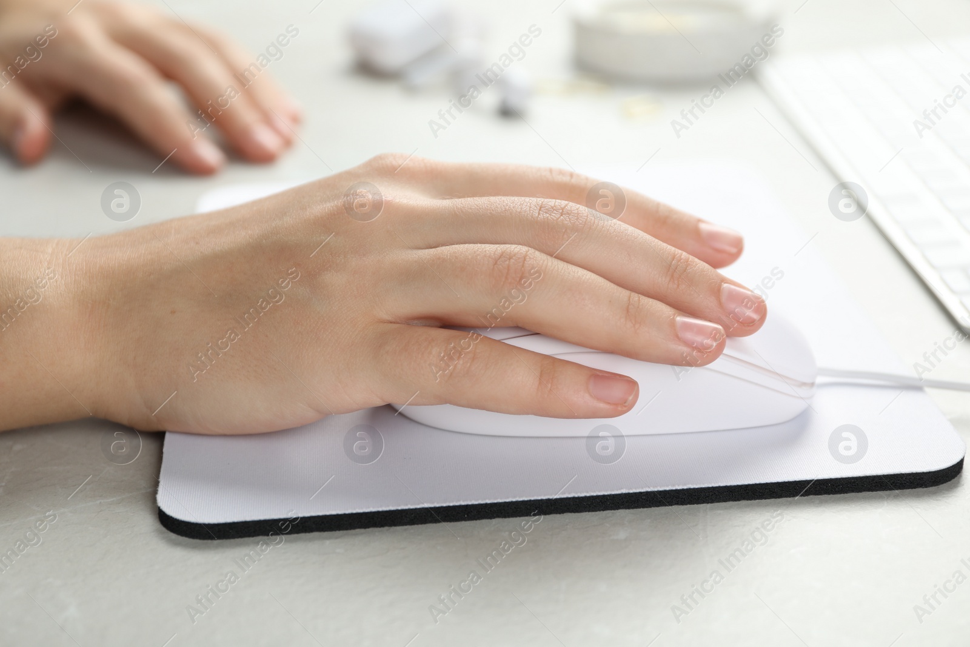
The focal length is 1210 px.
What's the end-to-end length of the white computer mouse?
=> 10.4 centimetres
How far from the camera would you say the white computer mouse is?
=> 29.7 centimetres
